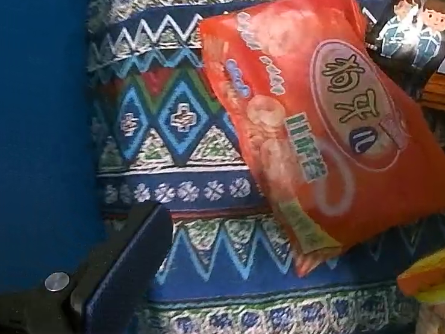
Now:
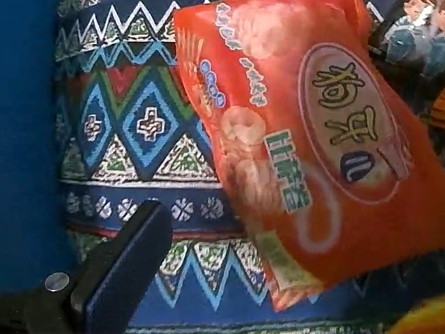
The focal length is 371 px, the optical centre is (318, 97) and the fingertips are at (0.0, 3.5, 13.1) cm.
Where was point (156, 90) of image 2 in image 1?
[186, 89]
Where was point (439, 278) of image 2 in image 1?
[442, 239]
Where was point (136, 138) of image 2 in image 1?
[171, 130]
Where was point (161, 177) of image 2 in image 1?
[194, 163]
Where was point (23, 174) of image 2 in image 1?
[65, 170]
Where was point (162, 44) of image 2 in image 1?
[190, 50]
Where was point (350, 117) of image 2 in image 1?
[355, 98]
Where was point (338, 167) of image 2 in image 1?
[347, 141]
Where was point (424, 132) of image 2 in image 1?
[418, 111]
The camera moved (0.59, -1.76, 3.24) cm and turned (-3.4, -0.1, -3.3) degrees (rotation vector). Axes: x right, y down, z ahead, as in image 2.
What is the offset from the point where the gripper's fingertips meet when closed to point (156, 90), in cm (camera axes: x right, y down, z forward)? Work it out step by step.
Same point in image 1: (186, 89)
Lens distortion: too large to triangulate
Depth by eye ≈ 17.2 cm
Right of the camera ≈ -8.1 cm
Down from the camera ≈ -0.3 cm
From the fingertips = (right, down, depth) - fingertips = (-8.1, -0.3, 17.2) - (0.0, 3.5, 13.1) = (-8.1, -3.8, 4.1) cm
Between the fingers? no
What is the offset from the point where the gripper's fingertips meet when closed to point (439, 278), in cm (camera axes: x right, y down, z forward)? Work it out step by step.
Same point in image 1: (442, 239)
Lens distortion: too large to triangulate
Depth by eye ≈ 17.4 cm
Right of the camera ≈ 6.5 cm
Down from the camera ≈ 9.7 cm
From the fingertips = (right, down, depth) - fingertips = (6.5, 9.7, 17.4) - (0.0, 3.5, 13.1) = (6.5, 6.2, 4.3) cm
Between the fingers? no
